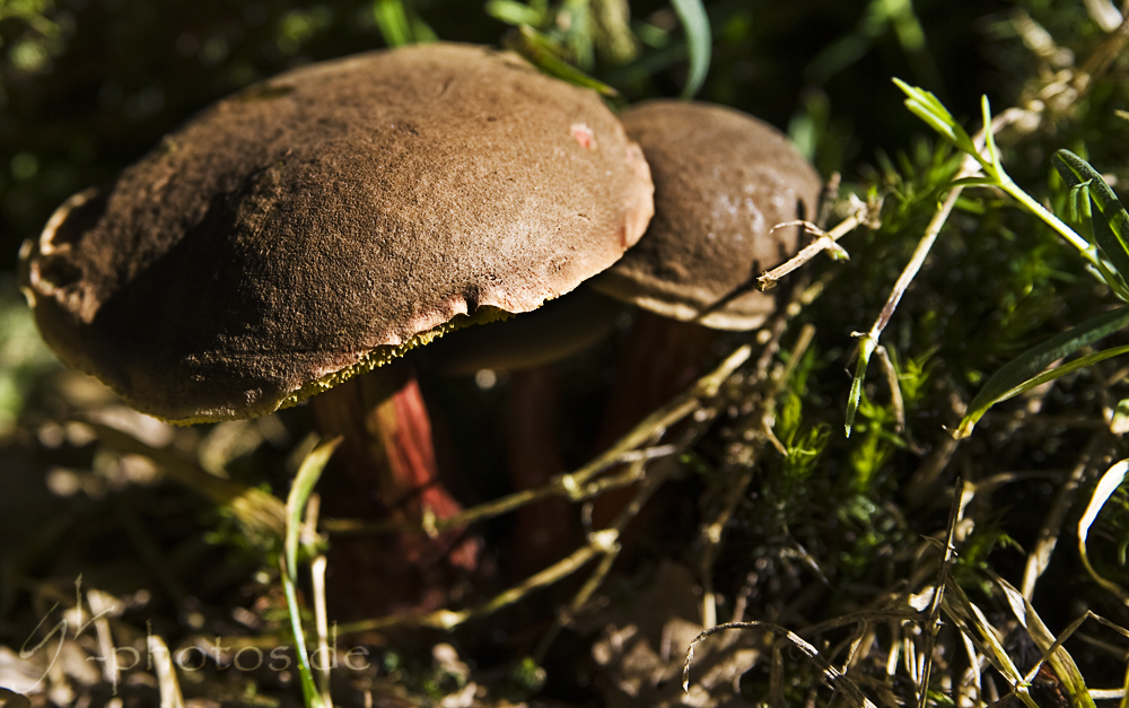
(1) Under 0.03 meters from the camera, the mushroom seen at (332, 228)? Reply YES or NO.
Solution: NO.
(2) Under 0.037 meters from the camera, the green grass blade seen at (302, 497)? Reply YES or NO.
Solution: NO.
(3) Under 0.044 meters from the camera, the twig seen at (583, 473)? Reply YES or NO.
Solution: NO.
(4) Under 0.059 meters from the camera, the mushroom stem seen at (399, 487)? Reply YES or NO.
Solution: NO.
